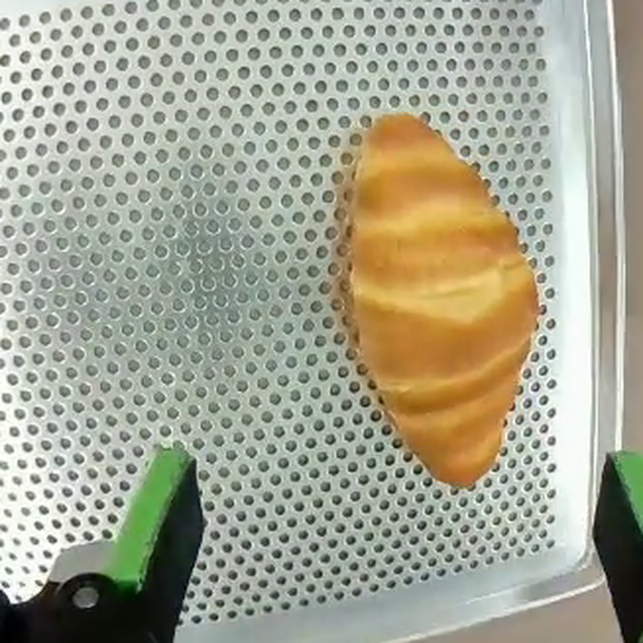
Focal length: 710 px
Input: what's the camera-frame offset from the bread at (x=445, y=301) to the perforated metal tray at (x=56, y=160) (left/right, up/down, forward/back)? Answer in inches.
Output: left by 5.5, up by 2.0 and forward by 0.0
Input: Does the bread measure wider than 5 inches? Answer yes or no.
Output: No.
